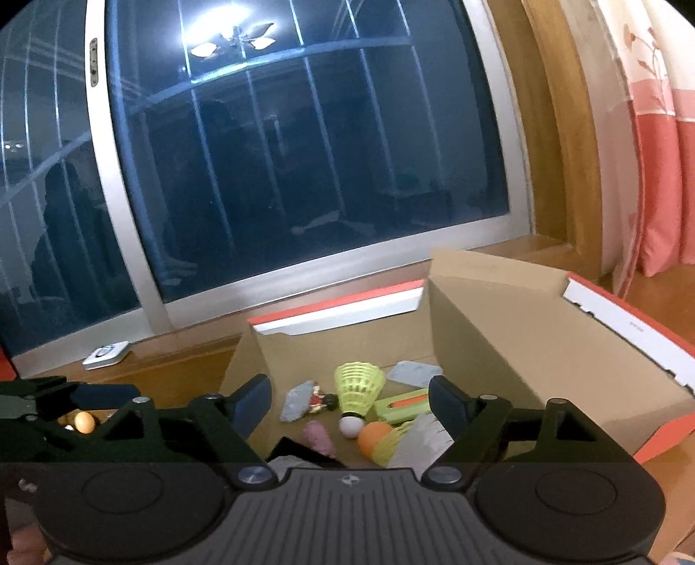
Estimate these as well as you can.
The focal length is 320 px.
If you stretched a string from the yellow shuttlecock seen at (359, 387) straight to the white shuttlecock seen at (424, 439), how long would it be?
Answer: Just about 15.2cm.
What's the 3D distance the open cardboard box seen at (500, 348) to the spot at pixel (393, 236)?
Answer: Roughly 34.0cm.
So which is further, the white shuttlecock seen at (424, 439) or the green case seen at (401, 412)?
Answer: The green case is further.
